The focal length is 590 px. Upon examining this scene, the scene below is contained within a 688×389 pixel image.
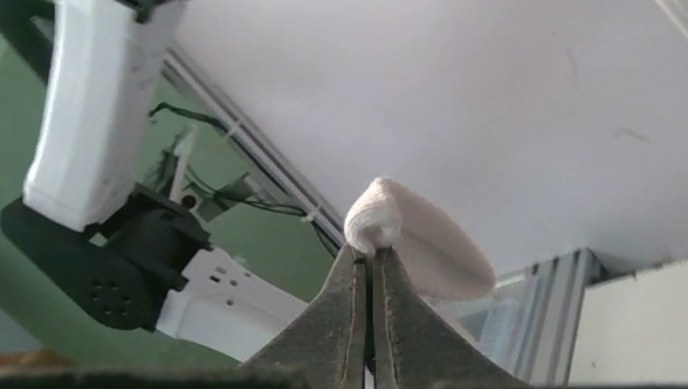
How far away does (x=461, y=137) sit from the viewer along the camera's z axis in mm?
672

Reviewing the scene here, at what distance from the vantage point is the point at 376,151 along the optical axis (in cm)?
74.0

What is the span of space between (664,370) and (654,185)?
0.202 meters

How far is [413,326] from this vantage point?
9.2 cm

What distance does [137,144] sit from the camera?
0.422m

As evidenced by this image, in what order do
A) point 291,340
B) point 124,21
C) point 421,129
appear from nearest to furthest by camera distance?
point 291,340 → point 124,21 → point 421,129

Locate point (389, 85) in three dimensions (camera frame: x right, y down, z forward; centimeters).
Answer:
(5.3, -12.4, 67.2)

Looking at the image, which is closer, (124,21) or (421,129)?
(124,21)

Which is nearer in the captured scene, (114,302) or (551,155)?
(114,302)

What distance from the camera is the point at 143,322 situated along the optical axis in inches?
17.39

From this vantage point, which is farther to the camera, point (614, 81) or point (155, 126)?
point (155, 126)

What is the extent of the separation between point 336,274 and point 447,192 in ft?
2.050

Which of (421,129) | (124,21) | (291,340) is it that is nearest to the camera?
(291,340)

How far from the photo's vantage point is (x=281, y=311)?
1.523ft

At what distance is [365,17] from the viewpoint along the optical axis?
631mm

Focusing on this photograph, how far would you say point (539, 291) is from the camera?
2.263 feet

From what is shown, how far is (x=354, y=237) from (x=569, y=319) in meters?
0.547

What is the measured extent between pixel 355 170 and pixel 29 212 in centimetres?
42.6

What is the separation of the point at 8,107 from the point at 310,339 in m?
1.548

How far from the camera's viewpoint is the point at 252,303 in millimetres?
456

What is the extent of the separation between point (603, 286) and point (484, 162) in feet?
0.620

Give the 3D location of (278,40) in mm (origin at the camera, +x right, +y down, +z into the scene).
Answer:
(-76, -181, 697)

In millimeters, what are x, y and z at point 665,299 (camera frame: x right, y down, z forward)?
(306, 100, 544)
